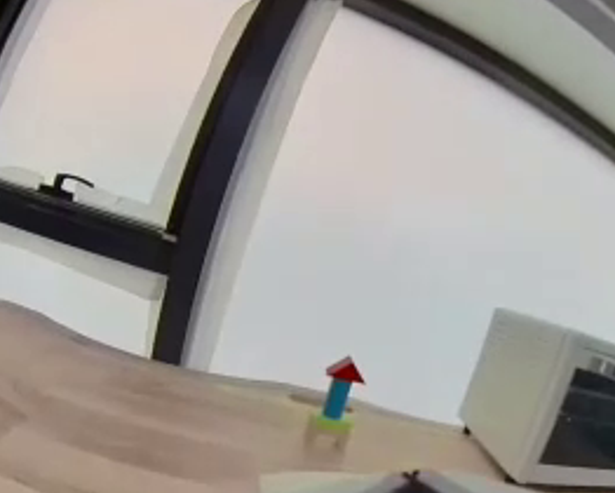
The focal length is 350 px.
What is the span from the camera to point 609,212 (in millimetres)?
1027

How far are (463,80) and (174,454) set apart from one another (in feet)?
3.858

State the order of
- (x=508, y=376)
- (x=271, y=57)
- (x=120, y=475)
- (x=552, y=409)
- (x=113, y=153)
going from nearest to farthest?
(x=120, y=475) → (x=552, y=409) → (x=508, y=376) → (x=271, y=57) → (x=113, y=153)

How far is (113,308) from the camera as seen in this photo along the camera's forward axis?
3.005ft

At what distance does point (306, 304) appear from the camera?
3.190ft

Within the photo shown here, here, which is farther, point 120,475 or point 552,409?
point 552,409

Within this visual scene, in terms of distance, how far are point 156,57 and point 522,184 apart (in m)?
1.148

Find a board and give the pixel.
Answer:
(318, 487)

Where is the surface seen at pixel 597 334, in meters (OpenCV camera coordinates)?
(1.082, 0.309, 1.014)

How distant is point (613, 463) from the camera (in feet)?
1.243

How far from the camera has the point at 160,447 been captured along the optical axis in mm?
367

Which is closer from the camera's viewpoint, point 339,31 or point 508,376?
point 508,376

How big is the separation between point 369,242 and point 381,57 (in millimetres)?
554

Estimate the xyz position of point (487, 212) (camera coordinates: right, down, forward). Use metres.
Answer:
(0.543, -0.119, 0.997)

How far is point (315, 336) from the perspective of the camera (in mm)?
971

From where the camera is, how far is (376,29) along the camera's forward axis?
0.991 m

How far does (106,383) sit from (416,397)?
0.838 meters

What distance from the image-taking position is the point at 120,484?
0.288 meters
